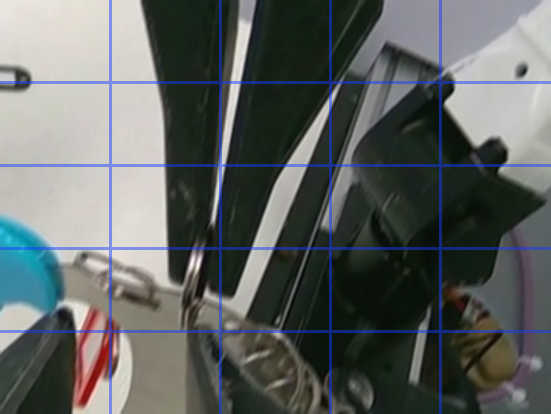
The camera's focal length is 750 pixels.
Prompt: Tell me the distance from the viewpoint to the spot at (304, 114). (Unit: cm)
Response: 13.5 centimetres

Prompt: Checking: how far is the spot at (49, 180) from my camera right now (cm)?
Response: 46.7 centimetres

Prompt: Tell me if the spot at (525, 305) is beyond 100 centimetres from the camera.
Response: no

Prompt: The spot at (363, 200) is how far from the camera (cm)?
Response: 54.6 centimetres

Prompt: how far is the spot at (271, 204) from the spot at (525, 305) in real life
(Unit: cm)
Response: 19.2 centimetres

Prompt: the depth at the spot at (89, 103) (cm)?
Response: 53.0 centimetres

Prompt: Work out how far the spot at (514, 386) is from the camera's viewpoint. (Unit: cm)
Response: 48.6 centimetres

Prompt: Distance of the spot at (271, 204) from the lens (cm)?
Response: 53.0 centimetres

